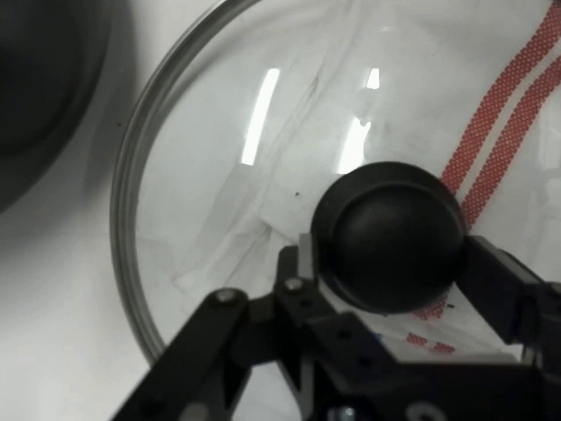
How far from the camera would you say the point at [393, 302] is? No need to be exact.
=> 15 cm
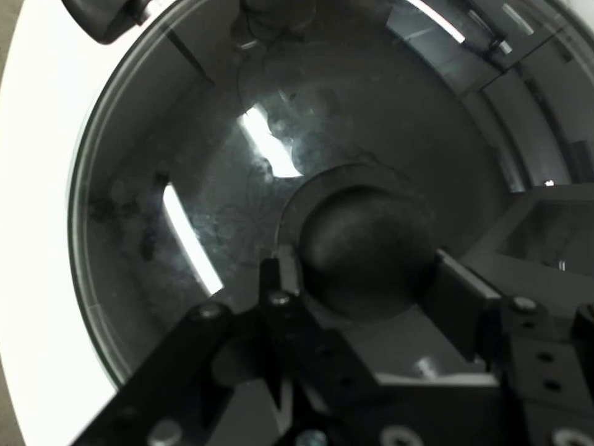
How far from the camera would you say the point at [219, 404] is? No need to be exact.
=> 11 cm
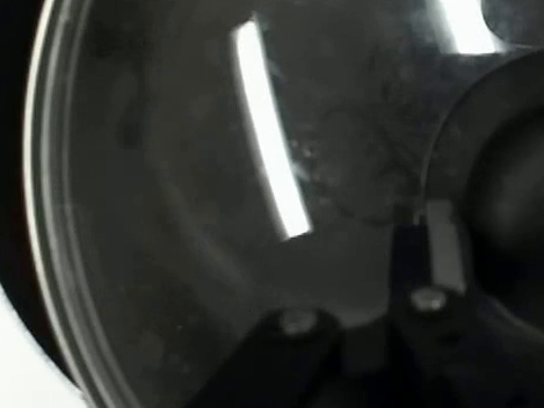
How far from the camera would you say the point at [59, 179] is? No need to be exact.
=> 23 cm
